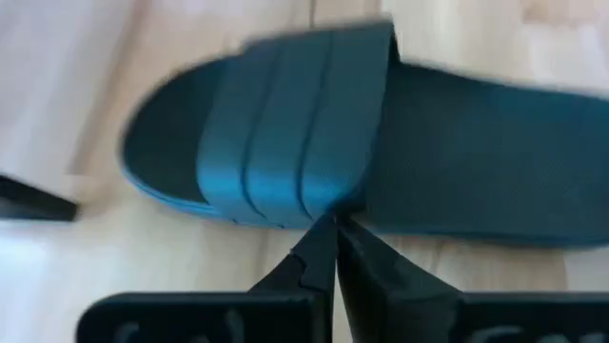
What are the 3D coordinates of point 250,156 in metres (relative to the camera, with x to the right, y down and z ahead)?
(-0.019, -0.006, 0.107)

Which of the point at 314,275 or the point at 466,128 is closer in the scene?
the point at 314,275

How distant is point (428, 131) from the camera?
14.1 centimetres

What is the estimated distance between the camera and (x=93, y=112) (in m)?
0.187

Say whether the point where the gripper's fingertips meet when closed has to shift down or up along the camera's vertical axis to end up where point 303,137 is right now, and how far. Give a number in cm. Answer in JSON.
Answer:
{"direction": "up", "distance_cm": 3.1}

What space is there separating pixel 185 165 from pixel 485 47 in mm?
186

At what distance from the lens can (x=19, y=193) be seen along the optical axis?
0.456 feet

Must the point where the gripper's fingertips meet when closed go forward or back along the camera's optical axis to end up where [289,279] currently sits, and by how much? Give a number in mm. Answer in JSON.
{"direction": "back", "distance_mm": 47}

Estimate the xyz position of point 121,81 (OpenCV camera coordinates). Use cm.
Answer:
(-11.9, -5.9, 19.5)

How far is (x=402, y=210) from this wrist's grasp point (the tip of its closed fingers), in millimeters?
35

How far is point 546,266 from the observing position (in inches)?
5.54

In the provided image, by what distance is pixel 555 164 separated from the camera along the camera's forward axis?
136 mm

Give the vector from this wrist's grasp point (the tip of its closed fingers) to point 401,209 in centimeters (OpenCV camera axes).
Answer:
(2.9, -0.4, 1.9)

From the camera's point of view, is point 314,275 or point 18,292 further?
point 18,292

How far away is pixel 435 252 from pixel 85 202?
0.185m

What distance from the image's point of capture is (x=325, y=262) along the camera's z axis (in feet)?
0.233

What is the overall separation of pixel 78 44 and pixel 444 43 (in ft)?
0.797

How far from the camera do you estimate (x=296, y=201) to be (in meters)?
0.104

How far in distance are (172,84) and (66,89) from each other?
0.323ft

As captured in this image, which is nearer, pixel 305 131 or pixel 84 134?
pixel 305 131

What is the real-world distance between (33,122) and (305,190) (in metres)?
0.193

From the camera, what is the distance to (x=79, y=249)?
0.517 feet

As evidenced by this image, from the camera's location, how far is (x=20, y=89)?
19.8 centimetres

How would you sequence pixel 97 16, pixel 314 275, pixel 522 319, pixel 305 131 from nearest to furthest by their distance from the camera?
pixel 522 319, pixel 314 275, pixel 305 131, pixel 97 16

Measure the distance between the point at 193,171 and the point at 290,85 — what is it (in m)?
0.057

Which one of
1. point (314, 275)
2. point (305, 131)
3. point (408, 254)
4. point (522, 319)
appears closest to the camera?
point (522, 319)

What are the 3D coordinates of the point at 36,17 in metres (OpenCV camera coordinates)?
(-0.195, -0.113, 0.220)
